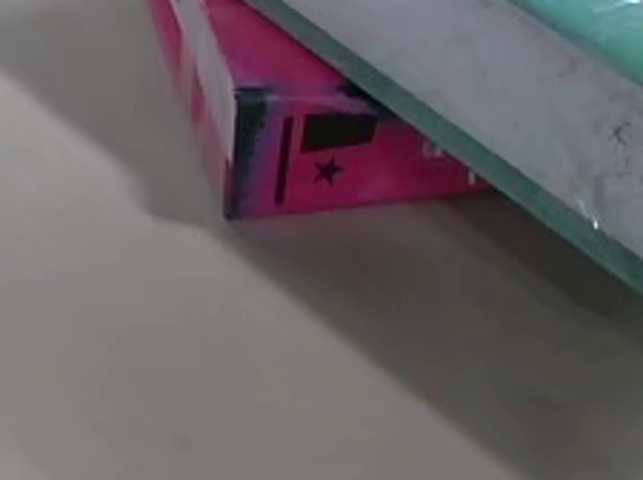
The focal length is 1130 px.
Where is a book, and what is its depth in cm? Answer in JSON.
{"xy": [295, 138], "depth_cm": 19.2}
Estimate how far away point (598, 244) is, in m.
0.166
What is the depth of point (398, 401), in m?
0.177
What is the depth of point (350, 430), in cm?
17.2
